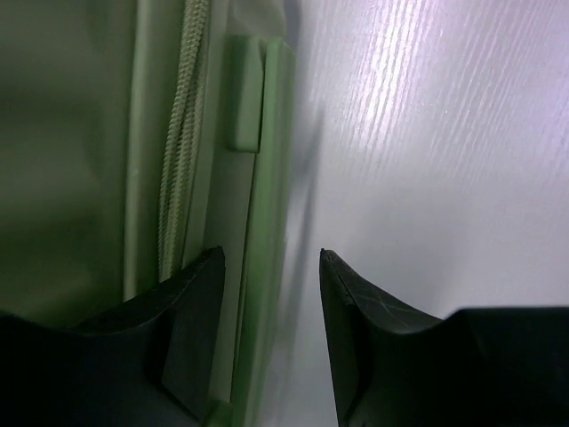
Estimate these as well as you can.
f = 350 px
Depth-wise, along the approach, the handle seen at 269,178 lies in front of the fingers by 0.022 metres.
